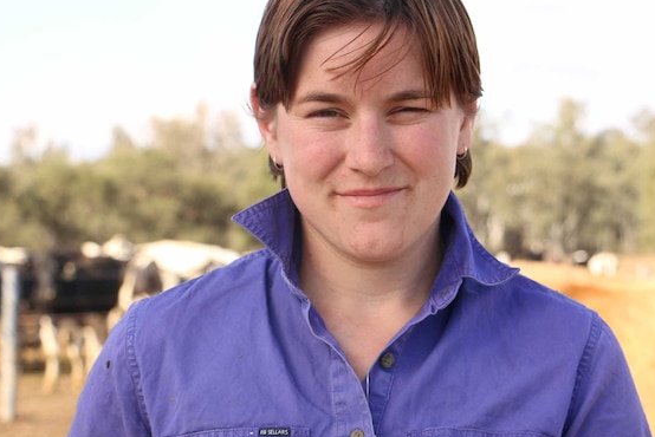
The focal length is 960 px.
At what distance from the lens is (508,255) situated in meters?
17.9

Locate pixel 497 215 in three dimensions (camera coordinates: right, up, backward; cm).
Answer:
(896, 16, -5057)

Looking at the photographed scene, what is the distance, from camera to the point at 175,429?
4.76 ft

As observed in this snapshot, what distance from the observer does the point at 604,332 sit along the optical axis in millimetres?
1475

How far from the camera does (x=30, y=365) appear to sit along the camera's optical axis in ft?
57.2

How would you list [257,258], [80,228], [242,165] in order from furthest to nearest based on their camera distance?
[242,165] > [80,228] > [257,258]

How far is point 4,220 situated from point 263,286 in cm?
3726

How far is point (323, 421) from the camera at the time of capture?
4.63 feet

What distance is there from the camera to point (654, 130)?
74671 millimetres

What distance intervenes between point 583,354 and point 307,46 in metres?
0.63

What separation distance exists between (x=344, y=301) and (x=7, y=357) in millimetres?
9997

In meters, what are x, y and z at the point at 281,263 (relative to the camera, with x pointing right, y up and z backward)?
(-0.07, -0.07, -1.56)

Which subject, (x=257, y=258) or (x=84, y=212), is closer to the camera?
(x=257, y=258)

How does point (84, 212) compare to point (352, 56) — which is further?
point (84, 212)

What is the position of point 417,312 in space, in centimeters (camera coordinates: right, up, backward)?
(15, -15, -154)

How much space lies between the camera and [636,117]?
75.2 m

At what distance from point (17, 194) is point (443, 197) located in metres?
39.6

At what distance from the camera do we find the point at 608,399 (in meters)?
1.43

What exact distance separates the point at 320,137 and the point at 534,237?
50837 millimetres

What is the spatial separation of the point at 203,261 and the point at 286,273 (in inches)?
665

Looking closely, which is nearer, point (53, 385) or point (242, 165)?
point (53, 385)

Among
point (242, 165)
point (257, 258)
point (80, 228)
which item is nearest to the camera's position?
point (257, 258)

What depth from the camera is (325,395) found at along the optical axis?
1444 millimetres
